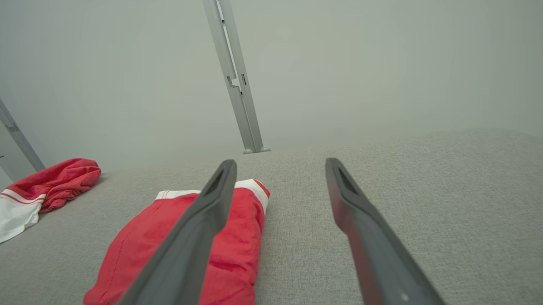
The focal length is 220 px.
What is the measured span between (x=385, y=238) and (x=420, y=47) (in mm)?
729

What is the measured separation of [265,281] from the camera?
0.222 meters

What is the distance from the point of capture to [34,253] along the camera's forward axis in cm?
32.7

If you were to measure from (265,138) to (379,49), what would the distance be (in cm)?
44.8

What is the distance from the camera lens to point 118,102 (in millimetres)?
814

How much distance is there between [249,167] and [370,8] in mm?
536

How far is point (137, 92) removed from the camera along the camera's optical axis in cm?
78.4

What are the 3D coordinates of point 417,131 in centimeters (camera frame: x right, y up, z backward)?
(47.0, 6.9, -70.9)

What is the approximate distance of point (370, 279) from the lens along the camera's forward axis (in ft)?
0.202

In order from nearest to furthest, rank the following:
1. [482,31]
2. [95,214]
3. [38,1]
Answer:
1. [95,214]
2. [482,31]
3. [38,1]

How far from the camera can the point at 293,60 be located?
26.18 inches

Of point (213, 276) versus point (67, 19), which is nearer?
point (213, 276)

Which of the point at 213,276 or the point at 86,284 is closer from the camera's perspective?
the point at 213,276

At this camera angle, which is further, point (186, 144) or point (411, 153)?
point (186, 144)

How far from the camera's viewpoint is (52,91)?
82.6 cm

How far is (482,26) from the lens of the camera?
1.825 ft

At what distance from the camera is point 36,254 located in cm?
32.4

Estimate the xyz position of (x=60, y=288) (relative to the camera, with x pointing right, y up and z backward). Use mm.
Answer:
(-256, -165, -260)

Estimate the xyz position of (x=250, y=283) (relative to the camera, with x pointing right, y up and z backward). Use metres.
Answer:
(-0.018, -0.113, -0.194)

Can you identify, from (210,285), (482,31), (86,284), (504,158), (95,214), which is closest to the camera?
(210,285)

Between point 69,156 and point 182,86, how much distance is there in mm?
673

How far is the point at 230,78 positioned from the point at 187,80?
0.497 feet

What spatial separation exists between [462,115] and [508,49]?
0.205 meters
